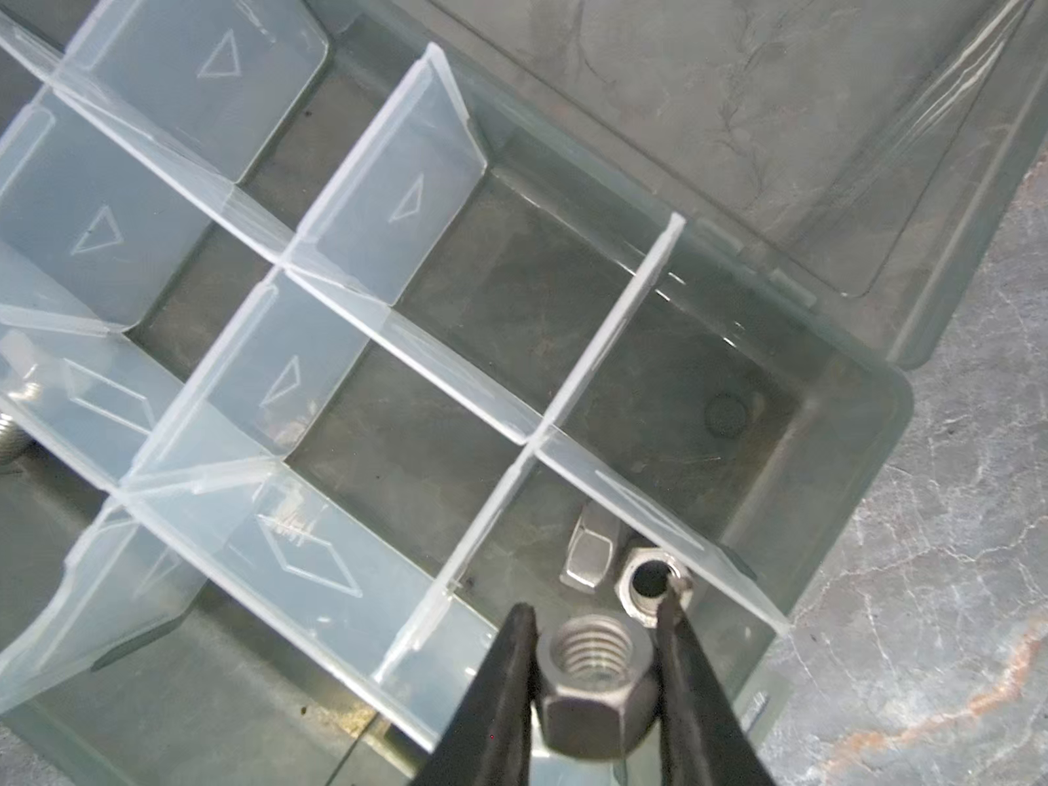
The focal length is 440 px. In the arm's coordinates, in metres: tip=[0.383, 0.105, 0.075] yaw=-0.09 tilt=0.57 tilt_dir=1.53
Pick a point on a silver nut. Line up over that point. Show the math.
Silver nut: pixel (598, 536)
Where the gripper would land: (589, 635)
Gap right in the picture: about 0.001 m
Gap up in the picture: about 0.006 m
Picture right, in the arm's axes = (cos(yaw), sin(yaw)) = (cos(-0.09), sin(-0.09)) = (0.996, -0.090)
Picture up, in the arm's axes = (-sin(yaw), cos(yaw)) = (0.090, 0.996)
Move = gap right * picture right + gap up * picture up = 0.001 * (0.996, -0.090) + 0.006 * (0.090, 0.996) = (0.002, 0.006) m
Goal = tip + move = (0.383, 0.105) + (0.002, 0.006) = (0.385, 0.111) m
Length of the move = sqrt(0.002^2 + 0.006^2) = 0.006 m
Lined up before moving (within 0.02 m)? 0.006 < 0.02, so yes
